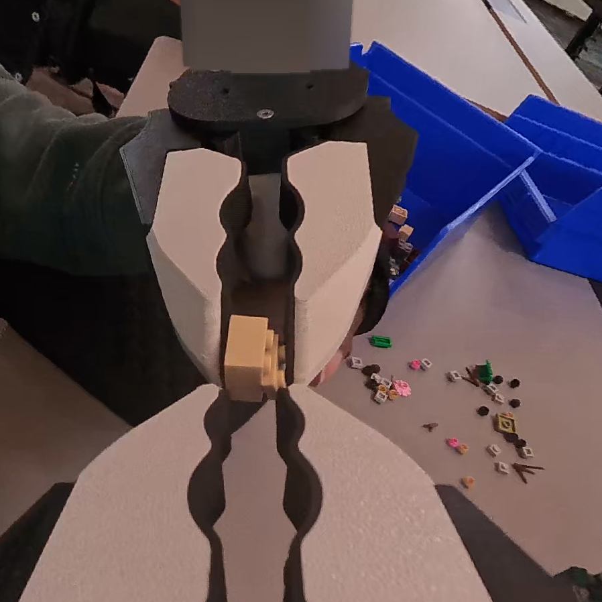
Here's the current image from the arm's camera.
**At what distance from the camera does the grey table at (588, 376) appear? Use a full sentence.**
The depth of the grey table at (588, 376) is 53.8 cm.

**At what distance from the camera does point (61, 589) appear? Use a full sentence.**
The depth of point (61, 589) is 6.5 cm.

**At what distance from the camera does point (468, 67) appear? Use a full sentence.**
The depth of point (468, 67) is 96.8 cm.

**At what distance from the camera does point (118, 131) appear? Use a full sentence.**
The depth of point (118, 131) is 31.0 cm.

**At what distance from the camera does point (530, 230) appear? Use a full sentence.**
The depth of point (530, 230) is 67.6 cm.

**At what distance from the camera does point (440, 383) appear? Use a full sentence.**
The depth of point (440, 383) is 44.1 cm.

